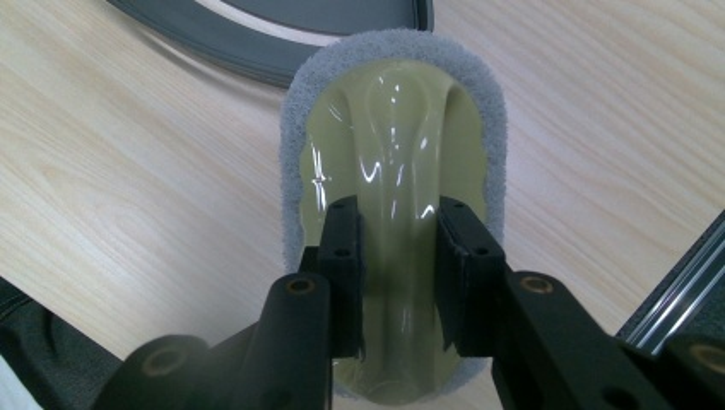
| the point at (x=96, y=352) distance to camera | 24.0 cm |
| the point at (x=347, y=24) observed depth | 20.9 cm |
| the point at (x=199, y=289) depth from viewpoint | 22.8 cm |
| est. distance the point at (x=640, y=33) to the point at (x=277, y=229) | 23.8 cm |
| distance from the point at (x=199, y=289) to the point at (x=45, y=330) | 10.8 cm |
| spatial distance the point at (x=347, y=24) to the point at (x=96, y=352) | 26.0 cm |
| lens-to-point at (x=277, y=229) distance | 22.3 cm |
